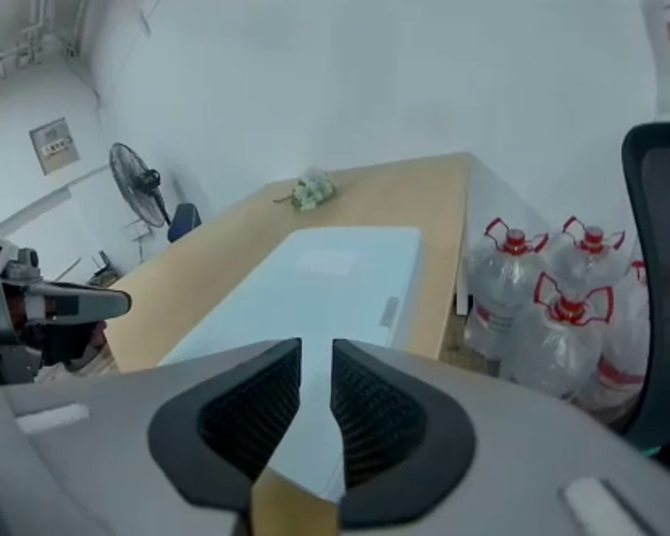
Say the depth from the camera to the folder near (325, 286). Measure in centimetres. 29.5 cm
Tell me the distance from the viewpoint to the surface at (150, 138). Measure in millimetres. 1533 mm
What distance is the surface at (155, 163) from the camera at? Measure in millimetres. 1732 mm
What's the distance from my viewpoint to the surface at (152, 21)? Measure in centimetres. 80.8 cm
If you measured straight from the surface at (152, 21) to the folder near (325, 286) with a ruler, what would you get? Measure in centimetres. 197.1 cm
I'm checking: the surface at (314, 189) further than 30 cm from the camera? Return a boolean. true
